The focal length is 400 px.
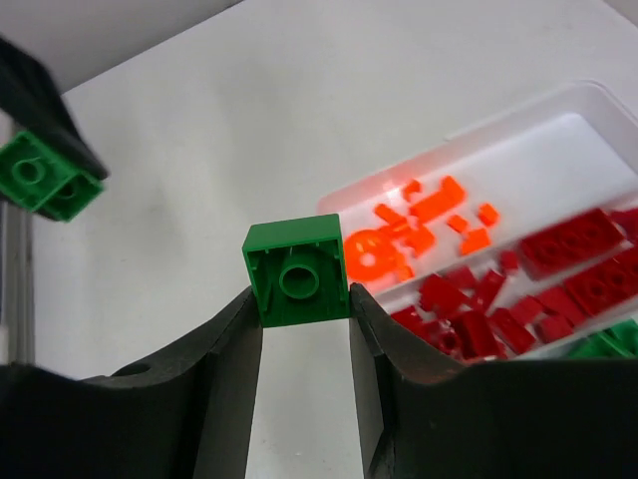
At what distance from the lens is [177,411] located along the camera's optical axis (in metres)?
0.058

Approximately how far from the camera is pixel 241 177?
43.4 cm

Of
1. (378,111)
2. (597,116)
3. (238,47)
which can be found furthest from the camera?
(238,47)

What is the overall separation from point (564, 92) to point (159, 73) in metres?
0.495

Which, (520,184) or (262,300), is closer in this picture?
(262,300)

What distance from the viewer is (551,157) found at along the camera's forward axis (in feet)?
1.138

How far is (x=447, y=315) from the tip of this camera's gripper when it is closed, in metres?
0.171

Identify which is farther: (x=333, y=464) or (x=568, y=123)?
(x=568, y=123)

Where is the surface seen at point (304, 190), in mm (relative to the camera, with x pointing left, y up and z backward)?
(17, 54, -406)

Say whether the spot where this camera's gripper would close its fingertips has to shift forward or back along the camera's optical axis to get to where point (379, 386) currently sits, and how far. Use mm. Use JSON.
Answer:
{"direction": "back", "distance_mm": 77}

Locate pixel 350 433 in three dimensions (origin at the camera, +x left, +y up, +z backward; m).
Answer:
(-0.023, -0.148, -0.304)

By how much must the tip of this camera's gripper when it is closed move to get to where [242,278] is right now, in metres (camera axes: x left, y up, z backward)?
(0.071, -0.016, -0.233)

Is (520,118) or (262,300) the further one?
(520,118)

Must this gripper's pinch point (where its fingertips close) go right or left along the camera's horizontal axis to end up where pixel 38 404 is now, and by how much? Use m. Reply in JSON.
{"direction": "left", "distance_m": 0.020}

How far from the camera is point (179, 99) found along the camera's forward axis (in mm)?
513

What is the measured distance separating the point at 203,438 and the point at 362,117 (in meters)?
0.399

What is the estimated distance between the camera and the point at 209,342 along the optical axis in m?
0.090

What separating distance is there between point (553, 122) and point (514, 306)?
7.35 inches

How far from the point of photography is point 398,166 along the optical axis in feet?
1.141

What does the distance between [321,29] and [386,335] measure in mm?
500

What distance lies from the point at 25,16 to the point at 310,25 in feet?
1.346

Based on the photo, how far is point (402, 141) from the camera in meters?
0.400

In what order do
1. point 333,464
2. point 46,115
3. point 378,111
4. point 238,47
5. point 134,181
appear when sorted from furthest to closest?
point 238,47
point 134,181
point 378,111
point 333,464
point 46,115

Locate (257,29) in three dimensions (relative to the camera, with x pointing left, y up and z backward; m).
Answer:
(0.086, 0.289, -0.531)

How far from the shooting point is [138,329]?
1.276 ft

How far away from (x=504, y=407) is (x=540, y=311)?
0.294 meters

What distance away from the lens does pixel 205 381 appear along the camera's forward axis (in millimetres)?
72
